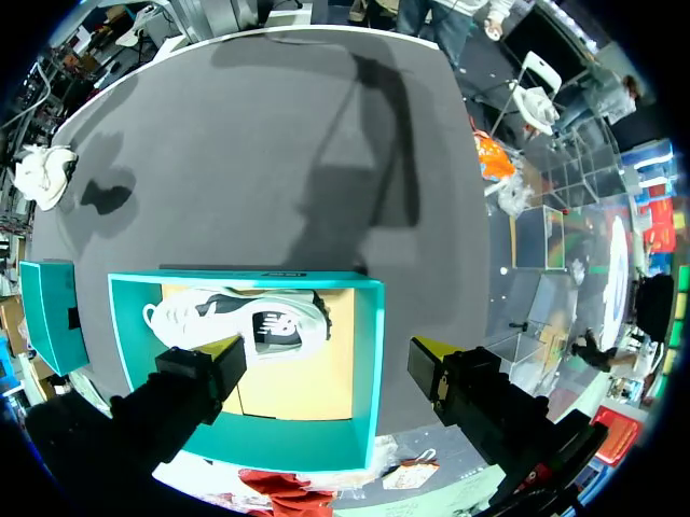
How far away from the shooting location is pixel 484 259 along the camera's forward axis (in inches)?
15.52

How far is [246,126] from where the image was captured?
35.1 centimetres

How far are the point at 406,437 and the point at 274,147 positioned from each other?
1.54 meters

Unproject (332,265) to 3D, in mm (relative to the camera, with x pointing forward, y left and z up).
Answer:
(365, 7, -13)

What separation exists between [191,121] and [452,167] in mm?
545

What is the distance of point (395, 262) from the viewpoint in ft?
1.23

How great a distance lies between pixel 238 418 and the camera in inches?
12.89

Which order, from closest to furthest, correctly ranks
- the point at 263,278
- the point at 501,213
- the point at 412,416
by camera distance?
the point at 263,278 < the point at 412,416 < the point at 501,213

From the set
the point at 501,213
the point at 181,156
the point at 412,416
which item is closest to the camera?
the point at 181,156

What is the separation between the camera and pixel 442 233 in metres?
0.38

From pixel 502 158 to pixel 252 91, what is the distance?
1.52 metres

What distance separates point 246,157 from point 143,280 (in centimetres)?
26.3

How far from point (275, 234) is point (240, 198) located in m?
0.09

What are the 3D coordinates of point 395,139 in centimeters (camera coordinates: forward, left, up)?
(37.7, -10.8, 22.1)

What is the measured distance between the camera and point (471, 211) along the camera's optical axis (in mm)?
391

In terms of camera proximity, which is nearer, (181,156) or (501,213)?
(181,156)

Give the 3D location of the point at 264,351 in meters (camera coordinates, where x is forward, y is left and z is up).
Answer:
(0.273, 0.096, -0.124)

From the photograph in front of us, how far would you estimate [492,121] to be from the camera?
1.25m

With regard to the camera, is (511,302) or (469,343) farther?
(511,302)

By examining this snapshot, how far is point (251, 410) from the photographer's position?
341mm

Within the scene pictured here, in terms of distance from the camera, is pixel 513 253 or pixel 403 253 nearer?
pixel 403 253

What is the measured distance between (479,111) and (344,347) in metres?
1.90

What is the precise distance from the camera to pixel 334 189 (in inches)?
14.41
